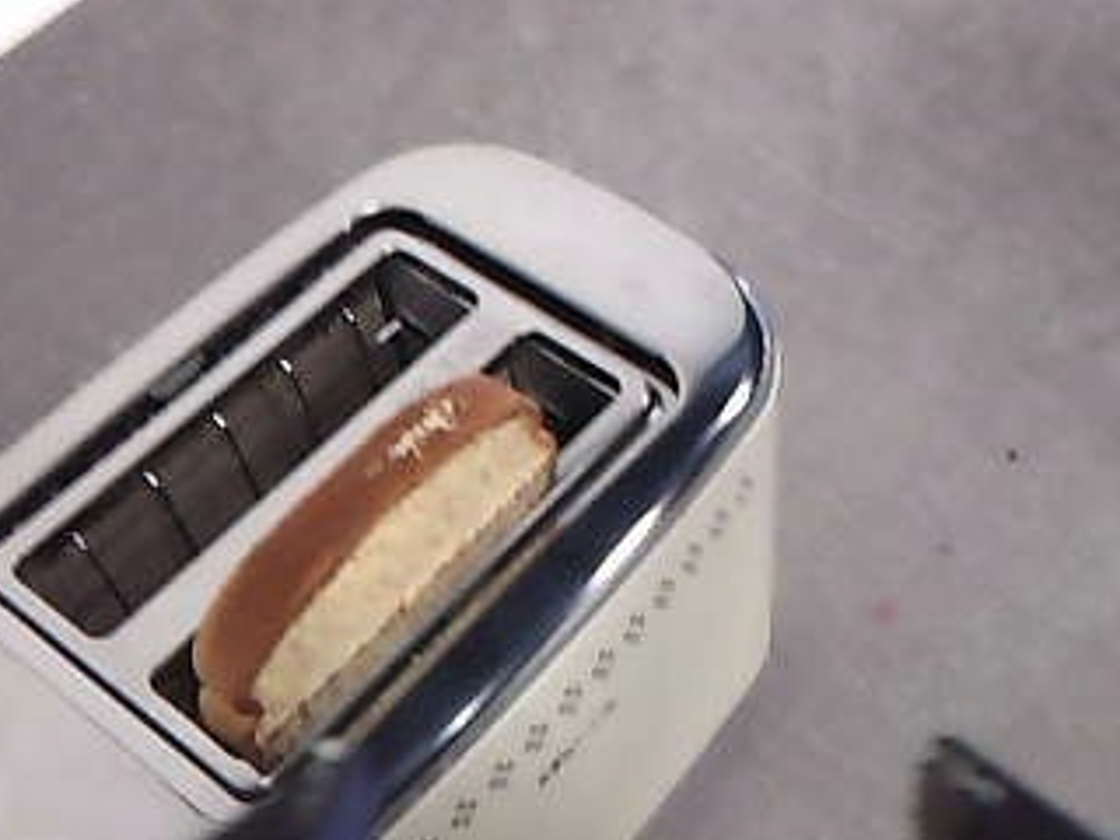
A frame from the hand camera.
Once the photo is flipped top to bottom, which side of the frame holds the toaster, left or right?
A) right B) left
B
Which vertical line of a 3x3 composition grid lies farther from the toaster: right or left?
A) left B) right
B
